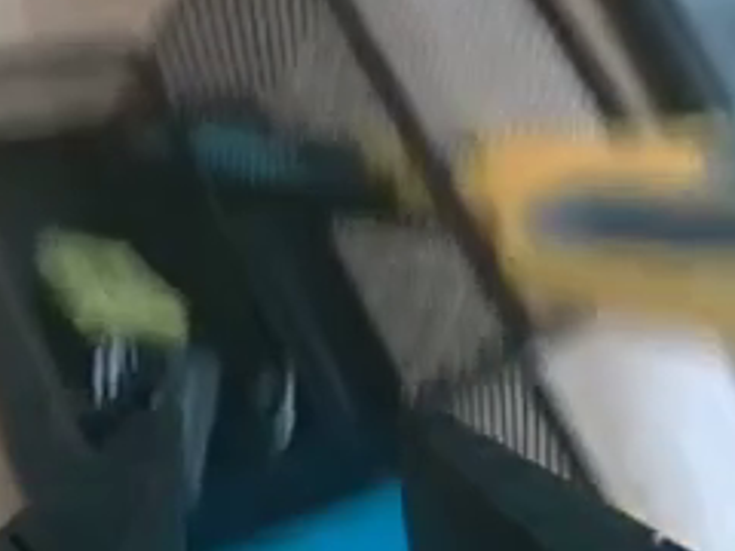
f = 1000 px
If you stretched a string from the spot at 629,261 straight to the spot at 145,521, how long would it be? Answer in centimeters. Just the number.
8.8
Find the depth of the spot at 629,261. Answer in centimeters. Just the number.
14.1
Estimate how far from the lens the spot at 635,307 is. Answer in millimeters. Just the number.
138
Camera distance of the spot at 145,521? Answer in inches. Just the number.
2.8
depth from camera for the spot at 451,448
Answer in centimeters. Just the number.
9.2
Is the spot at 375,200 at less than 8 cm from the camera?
no
